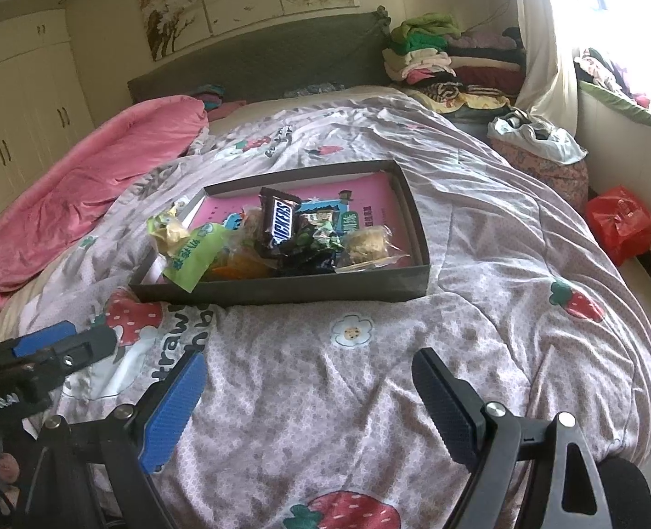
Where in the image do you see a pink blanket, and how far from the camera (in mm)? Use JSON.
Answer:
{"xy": [85, 191], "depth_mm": 533}

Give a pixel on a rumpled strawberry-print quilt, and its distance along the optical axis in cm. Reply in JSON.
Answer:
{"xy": [406, 273], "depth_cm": 20.9}

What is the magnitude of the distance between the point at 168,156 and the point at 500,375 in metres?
0.987

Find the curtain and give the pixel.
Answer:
(549,67)

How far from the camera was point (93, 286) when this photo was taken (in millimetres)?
295

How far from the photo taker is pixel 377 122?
672mm

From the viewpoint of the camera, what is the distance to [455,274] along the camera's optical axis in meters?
0.239

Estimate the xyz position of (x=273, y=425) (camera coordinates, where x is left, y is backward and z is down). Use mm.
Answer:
(34, -163, 107)

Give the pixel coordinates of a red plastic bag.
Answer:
(620, 224)

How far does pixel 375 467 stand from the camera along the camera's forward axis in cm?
13.4

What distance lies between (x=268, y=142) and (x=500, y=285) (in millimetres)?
628

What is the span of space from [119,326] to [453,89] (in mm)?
1706

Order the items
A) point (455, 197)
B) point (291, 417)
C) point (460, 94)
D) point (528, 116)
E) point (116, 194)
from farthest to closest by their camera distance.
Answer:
point (460, 94), point (528, 116), point (116, 194), point (455, 197), point (291, 417)

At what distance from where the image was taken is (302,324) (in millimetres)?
226

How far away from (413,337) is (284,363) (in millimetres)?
98

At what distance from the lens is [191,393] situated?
0.091m

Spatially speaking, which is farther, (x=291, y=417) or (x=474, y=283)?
(x=474, y=283)

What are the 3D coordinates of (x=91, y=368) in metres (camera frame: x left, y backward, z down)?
(0.244, -0.204, 0.107)

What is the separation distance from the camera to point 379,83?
1713 millimetres

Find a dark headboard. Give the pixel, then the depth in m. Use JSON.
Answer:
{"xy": [259, 58], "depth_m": 1.645}

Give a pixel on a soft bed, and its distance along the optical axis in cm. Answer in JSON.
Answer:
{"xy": [475, 273], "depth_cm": 23.3}

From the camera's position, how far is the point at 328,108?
2.934 ft

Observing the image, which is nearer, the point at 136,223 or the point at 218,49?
the point at 136,223
